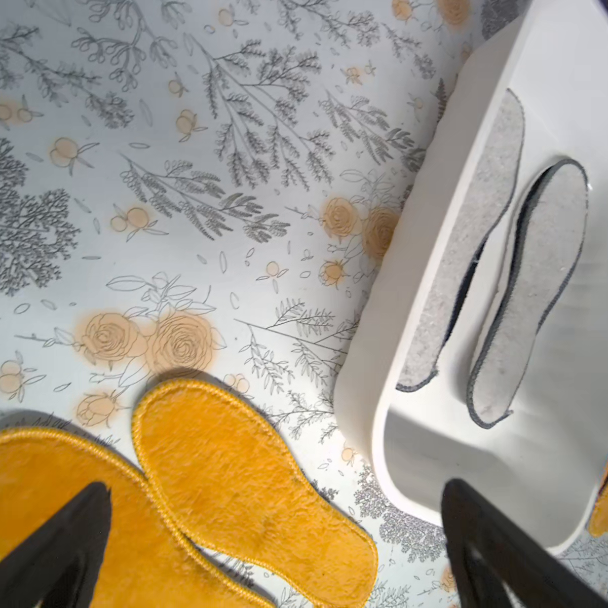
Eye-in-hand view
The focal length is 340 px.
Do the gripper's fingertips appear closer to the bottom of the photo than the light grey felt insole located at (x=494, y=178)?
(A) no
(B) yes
(B) yes
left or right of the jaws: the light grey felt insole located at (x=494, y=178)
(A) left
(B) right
(B) right
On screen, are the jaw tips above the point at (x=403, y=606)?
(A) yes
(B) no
(A) yes
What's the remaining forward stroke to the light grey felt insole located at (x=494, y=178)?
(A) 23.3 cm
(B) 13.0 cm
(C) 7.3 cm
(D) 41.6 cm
(A) 23.3 cm
